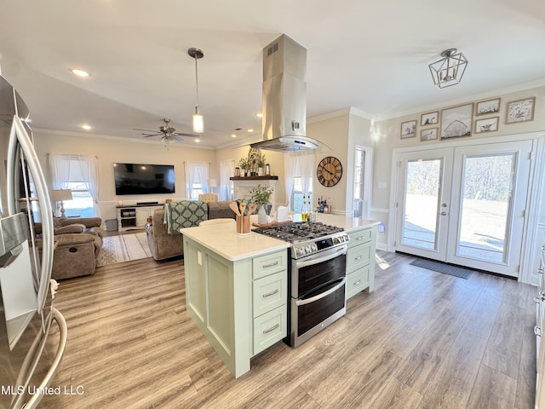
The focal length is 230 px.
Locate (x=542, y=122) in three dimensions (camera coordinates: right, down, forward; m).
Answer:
(3.63, -1.11, 3.04)

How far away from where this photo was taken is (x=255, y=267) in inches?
66.4

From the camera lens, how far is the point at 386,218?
4.68 m

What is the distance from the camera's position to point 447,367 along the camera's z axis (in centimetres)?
181

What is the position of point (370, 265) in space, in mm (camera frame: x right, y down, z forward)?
(1242, 775, 2881)

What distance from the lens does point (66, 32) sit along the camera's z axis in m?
2.06

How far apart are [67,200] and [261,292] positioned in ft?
21.7

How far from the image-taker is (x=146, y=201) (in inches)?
283

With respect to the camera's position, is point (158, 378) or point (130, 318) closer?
point (158, 378)

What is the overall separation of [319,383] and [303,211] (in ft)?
5.77

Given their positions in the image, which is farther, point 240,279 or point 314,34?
point 314,34

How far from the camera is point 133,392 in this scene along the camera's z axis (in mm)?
1566

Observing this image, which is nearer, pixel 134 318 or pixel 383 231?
pixel 134 318

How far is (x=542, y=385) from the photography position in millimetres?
1171

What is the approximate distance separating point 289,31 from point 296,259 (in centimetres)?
204

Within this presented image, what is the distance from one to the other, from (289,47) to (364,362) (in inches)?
114

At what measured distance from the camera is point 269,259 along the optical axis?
176cm

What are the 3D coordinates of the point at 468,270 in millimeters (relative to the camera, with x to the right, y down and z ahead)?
(3208, 1079, 3697)

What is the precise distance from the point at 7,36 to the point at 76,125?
397 centimetres

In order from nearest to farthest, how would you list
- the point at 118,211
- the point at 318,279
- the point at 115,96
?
the point at 318,279
the point at 115,96
the point at 118,211

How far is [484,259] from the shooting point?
3604 mm

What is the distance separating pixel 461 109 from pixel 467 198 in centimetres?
144

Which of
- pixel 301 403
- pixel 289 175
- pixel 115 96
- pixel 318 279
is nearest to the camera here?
pixel 301 403
